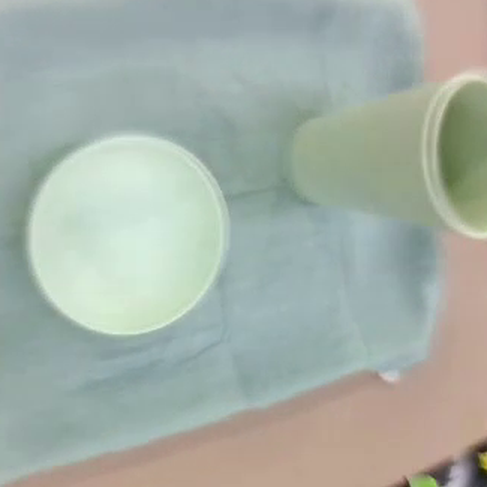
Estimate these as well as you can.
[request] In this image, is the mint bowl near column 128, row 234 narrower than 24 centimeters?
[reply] Yes
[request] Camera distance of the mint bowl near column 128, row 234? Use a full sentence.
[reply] The estimated depth of the mint bowl near column 128, row 234 from the camera is 34.3 centimeters.
